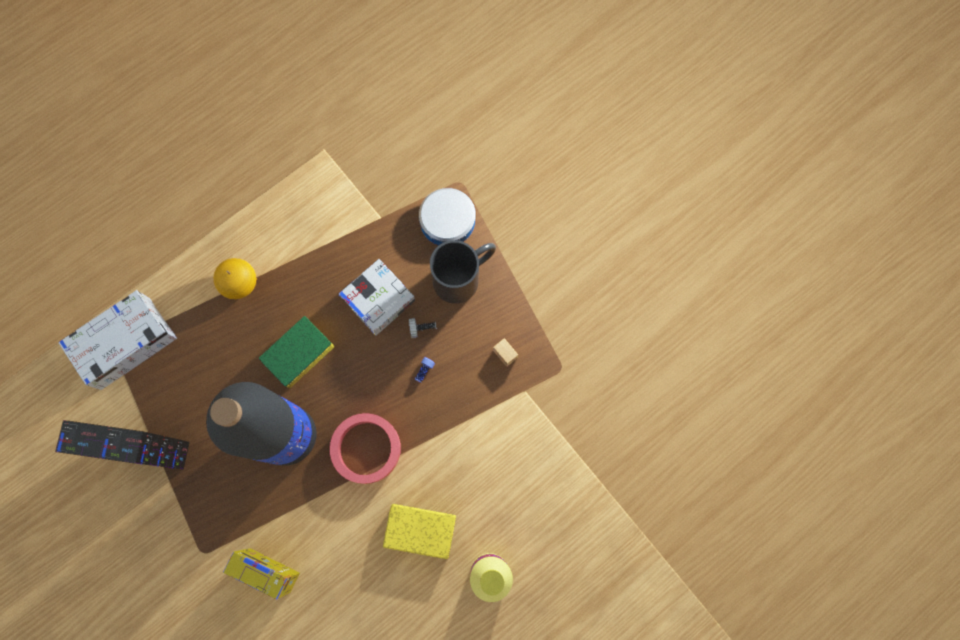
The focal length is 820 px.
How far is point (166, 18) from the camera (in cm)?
203.1
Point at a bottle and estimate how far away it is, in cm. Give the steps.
Location: (260, 425)
Edge pixels: (246, 457), (276, 395)
Size in pixels = sqrt((276 - 246)^2 + (457 - 395)^2) = 69 px
Actual size ≈ 7.9 cm
Distance = focal length * actual size / size in pixels = 820 * 7.9 / 69 = 93.9 cm
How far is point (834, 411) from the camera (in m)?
1.837
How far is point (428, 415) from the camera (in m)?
1.209
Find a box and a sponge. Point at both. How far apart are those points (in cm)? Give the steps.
Box: at (261, 573), depth ≈ 107.5 cm
Sponge: at (419, 531), depth ≈ 114.9 cm
Difference across the image ≈ 20.4 cm
Depth difference = 114.9 - 107.5 = 7.4 cm
Distance = sqrt(difference across the image^2 + depth difference^2) = sqrt(20.4^2 + 7.4^2) = 21.7 cm
